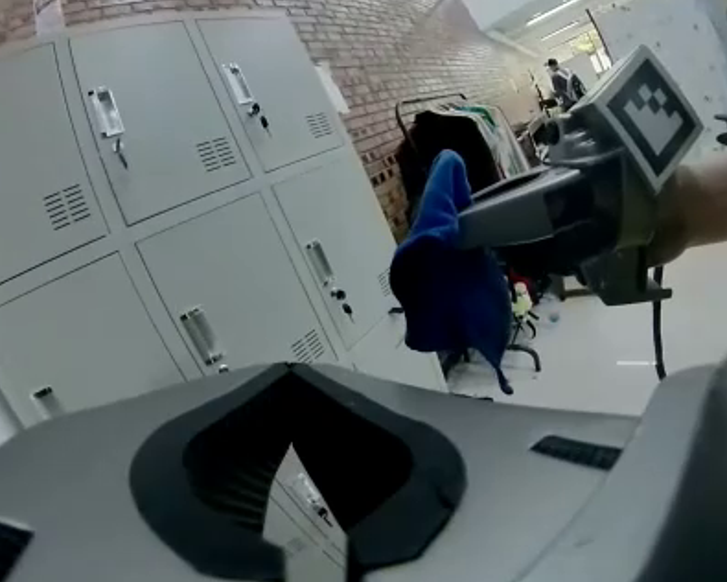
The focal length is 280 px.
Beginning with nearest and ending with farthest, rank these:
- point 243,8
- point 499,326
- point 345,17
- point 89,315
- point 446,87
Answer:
point 499,326
point 89,315
point 243,8
point 345,17
point 446,87

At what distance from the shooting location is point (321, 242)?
0.611 metres

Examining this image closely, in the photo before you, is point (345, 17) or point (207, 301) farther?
point (345, 17)

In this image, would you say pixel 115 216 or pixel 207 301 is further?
pixel 207 301

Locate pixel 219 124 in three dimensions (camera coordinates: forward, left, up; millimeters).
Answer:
(429, 276, 325)

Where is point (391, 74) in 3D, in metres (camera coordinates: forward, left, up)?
(1.480, -0.252, 1.369)

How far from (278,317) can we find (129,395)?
0.308 metres

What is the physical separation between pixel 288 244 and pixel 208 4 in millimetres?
1227

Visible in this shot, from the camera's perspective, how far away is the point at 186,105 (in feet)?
1.241

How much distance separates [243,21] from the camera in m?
0.429

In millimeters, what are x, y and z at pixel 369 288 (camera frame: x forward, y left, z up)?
(717, -14, 7)

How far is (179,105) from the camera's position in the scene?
0.369 metres

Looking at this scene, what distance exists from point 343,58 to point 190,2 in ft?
2.849

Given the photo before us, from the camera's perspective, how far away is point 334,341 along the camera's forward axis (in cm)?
64.6

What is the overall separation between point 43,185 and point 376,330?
0.769m

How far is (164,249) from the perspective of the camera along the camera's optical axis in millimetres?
387

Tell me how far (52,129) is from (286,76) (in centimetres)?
53.3

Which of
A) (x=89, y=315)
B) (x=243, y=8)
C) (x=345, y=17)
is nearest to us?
(x=89, y=315)

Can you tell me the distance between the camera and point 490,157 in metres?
1.226

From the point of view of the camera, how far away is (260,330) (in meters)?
0.521

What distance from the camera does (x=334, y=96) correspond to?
1170mm

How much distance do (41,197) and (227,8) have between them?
1240 mm

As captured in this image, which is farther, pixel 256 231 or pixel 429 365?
pixel 429 365
